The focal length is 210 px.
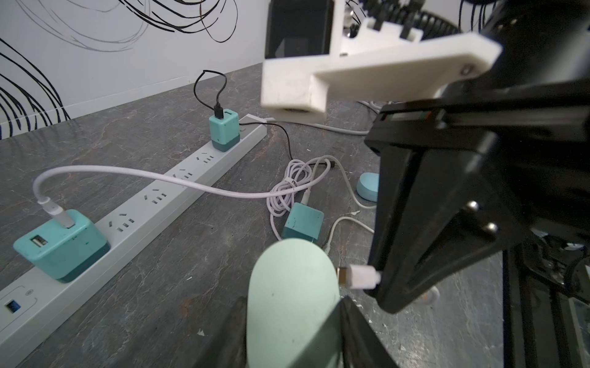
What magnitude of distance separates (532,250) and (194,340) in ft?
1.386

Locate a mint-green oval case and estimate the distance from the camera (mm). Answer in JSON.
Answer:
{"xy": [292, 302], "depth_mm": 82}

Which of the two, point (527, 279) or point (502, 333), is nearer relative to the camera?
point (502, 333)

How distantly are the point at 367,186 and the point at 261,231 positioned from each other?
16.6 centimetres

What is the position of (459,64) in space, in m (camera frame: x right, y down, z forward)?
(0.061, -0.042, 0.076)

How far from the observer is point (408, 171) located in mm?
119

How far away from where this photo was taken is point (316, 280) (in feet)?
0.281

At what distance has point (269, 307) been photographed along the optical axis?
0.265 ft

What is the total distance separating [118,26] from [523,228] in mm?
655

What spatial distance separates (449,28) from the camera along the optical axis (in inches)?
4.30

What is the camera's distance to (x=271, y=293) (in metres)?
0.083

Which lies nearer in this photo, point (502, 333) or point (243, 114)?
point (502, 333)

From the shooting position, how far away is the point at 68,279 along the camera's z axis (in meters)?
0.177

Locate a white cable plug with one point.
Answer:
[359,276]

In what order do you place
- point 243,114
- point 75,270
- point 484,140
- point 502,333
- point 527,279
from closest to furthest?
point 484,140 → point 75,270 → point 502,333 → point 527,279 → point 243,114

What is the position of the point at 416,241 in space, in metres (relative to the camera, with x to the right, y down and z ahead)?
(0.062, 0.026, 0.103)

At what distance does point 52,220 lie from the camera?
16.7cm

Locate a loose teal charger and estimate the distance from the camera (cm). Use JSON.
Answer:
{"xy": [302, 223], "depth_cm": 24.3}

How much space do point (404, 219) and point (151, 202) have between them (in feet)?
0.868

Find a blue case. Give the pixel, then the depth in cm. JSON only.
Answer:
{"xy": [367, 191], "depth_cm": 30.9}

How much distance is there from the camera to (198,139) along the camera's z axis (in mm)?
384
